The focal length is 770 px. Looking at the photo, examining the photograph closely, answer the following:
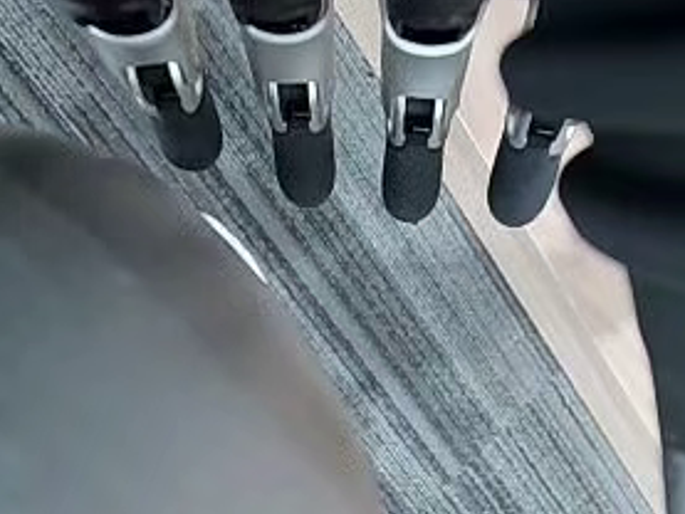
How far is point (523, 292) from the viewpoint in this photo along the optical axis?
636 mm

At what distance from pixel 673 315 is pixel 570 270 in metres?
0.550

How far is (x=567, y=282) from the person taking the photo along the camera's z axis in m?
0.594

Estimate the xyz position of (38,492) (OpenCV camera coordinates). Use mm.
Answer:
(-38, 29, 93)

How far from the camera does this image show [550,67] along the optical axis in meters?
0.064

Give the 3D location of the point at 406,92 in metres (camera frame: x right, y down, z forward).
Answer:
(0.012, -0.029, 0.149)

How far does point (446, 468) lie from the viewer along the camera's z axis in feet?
2.012

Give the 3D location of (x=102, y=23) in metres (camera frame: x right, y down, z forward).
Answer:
(-0.036, -0.034, 0.125)

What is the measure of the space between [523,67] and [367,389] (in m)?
0.533

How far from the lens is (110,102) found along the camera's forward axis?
52.4cm

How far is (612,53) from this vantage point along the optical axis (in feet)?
0.193

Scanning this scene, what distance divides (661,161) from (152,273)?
0.098 metres

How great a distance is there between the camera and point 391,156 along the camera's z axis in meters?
0.166

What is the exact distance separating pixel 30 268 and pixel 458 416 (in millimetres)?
536

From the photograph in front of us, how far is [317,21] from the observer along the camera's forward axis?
0.467 ft

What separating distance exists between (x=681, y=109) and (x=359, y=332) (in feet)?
1.759

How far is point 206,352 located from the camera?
13.3cm
